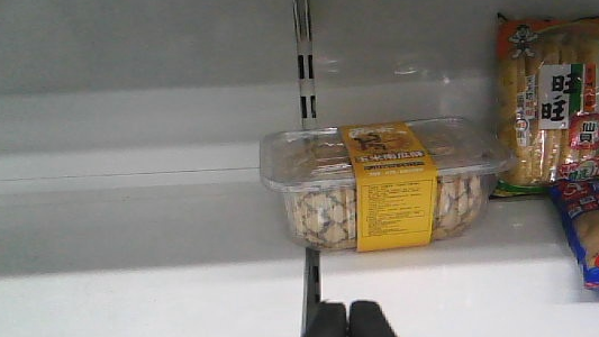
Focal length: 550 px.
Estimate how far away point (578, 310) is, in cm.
45.1
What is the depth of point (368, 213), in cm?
51.4
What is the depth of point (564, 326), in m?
0.43
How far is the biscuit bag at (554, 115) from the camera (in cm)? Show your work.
Physical span ≈ 17.8 cm
Edges: (554, 181), (556, 20)
Span in the image = √((556 − 554)² + (181 − 20)²) = 161 px
Depth = focal length × physical span / span in the image = 550 × 17.8 / 161 = 60.8 cm
